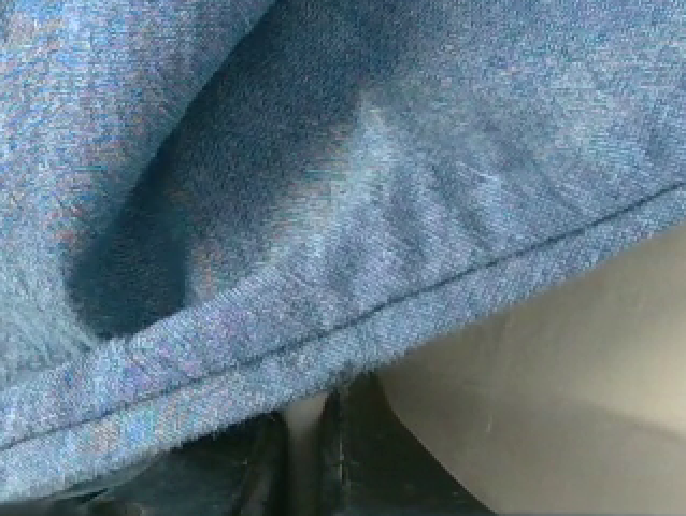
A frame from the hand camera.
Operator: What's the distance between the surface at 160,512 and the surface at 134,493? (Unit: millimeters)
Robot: 7 mm.
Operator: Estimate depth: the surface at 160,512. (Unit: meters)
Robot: 0.073 m.
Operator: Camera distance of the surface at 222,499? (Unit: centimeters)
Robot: 7.7 cm.
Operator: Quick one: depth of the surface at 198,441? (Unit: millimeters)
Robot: 96 mm.
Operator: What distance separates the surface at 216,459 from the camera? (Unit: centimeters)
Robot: 9.0 cm.
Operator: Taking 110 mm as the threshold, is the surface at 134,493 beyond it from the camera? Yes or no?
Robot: No.
